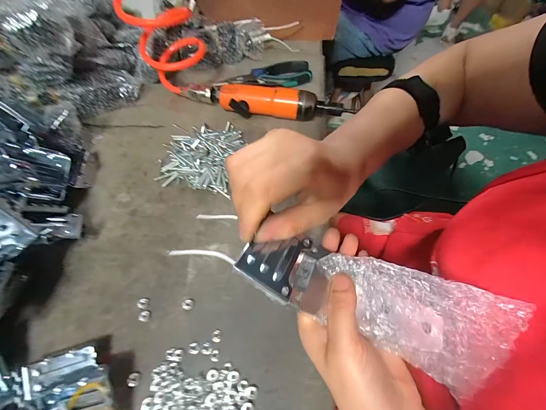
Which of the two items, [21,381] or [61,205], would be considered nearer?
[21,381]

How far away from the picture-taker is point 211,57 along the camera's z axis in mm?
423

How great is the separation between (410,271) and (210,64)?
430 millimetres

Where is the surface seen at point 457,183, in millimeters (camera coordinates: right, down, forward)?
(1013, -118, 1374)

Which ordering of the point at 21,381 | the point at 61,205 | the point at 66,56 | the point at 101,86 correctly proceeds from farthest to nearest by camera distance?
1. the point at 101,86
2. the point at 66,56
3. the point at 61,205
4. the point at 21,381

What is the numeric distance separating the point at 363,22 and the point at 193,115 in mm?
736

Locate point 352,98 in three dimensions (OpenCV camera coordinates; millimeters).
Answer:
(377, -502, 1184)

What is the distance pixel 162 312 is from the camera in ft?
0.814

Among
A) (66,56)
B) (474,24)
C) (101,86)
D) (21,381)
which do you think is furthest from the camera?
(474,24)

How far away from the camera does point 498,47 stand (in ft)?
0.793

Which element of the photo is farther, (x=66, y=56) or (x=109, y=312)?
(x=66, y=56)

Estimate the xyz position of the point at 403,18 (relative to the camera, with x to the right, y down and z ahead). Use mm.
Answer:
(421, -601, 809)

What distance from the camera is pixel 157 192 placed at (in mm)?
316

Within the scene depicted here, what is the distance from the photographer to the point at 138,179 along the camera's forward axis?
327 millimetres

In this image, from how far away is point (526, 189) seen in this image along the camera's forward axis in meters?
0.190

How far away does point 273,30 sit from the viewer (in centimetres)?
44.7

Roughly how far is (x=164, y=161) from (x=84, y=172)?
0.320 ft

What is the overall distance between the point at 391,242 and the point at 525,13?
2636mm

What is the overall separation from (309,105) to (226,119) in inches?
4.87

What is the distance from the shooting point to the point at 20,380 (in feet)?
0.680

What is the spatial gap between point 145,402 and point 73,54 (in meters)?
0.402

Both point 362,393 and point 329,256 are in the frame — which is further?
point 329,256

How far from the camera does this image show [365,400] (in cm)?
16.0
